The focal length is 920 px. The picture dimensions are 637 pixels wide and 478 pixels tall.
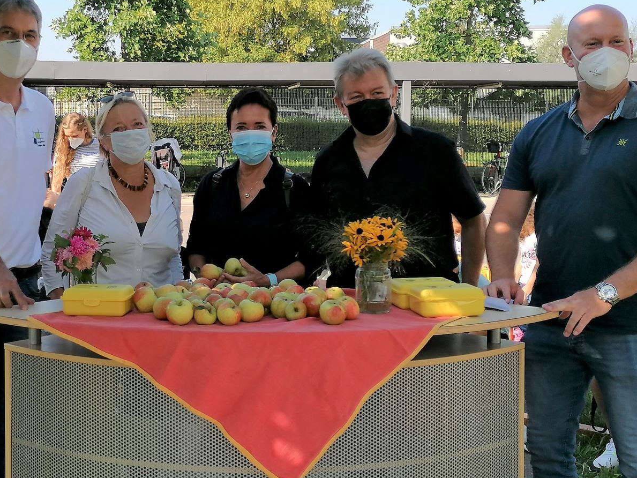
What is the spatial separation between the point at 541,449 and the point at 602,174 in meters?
1.11

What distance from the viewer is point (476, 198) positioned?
397 centimetres

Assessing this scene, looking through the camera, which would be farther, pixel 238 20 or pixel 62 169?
pixel 238 20

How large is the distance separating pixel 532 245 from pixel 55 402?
4.35 meters

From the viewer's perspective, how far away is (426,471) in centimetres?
307

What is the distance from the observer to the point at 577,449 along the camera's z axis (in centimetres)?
578

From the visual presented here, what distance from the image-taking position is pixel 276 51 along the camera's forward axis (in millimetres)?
35240

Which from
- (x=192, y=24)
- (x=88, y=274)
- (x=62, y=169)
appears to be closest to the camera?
(x=88, y=274)

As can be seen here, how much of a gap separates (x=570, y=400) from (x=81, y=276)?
1.95 m

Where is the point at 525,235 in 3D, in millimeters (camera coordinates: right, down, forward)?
(1406, -28, 6600)

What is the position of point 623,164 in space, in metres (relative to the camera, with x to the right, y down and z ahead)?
(1.07, -0.27, 3.45)

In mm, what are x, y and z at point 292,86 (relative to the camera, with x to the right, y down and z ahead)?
(-595, -3396, 20584)

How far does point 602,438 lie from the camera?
6042 millimetres

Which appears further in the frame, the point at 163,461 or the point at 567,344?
the point at 567,344

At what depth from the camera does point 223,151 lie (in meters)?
18.1

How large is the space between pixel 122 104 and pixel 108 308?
1.17 metres

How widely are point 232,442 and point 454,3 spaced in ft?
99.3

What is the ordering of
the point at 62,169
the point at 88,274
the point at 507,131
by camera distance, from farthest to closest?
the point at 507,131 > the point at 62,169 > the point at 88,274

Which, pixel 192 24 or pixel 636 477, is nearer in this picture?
pixel 636 477

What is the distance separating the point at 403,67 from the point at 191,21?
9669mm

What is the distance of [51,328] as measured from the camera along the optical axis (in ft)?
9.75

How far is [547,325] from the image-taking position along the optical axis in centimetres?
372

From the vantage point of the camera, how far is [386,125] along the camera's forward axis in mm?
3904
